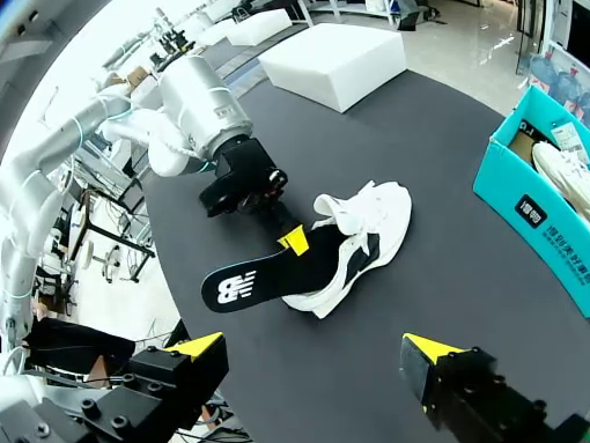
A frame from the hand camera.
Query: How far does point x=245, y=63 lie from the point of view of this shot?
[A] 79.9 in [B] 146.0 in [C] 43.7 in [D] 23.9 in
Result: [C]
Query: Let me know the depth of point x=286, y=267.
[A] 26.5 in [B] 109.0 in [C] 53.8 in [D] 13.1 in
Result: [D]
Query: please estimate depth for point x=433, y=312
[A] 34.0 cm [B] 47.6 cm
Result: [A]
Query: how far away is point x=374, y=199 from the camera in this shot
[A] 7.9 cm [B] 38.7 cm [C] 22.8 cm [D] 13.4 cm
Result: [B]
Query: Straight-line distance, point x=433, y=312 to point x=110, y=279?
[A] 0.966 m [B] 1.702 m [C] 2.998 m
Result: [C]
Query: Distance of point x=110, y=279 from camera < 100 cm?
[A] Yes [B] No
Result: [B]
